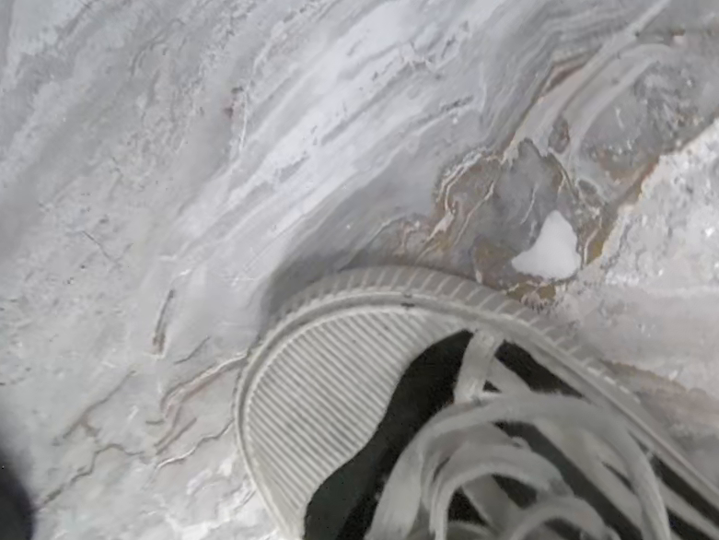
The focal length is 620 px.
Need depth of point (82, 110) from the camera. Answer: 11.1 inches
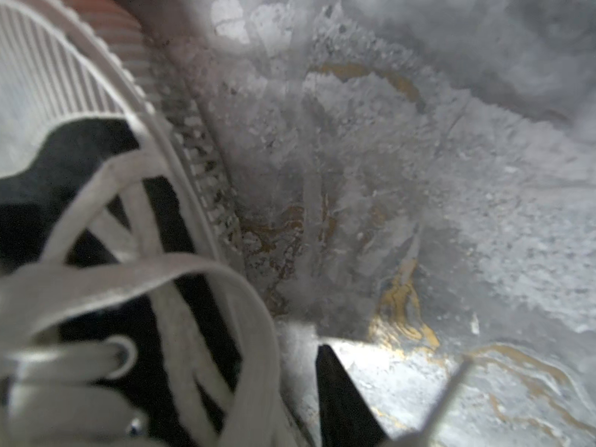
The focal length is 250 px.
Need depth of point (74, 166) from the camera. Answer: 2.3 inches
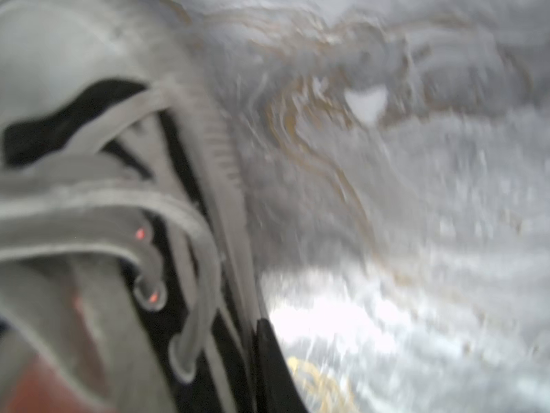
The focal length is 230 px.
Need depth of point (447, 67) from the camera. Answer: 5.1 inches
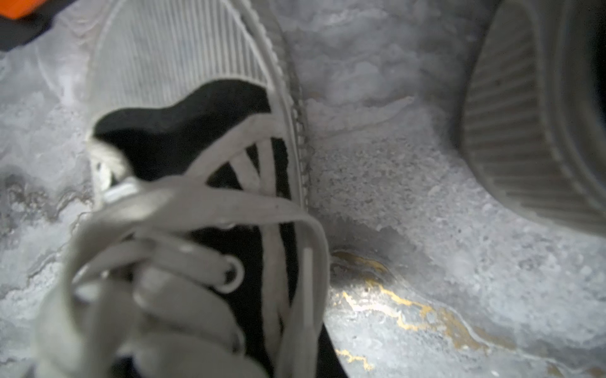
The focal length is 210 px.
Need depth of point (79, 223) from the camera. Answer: 5.3 inches
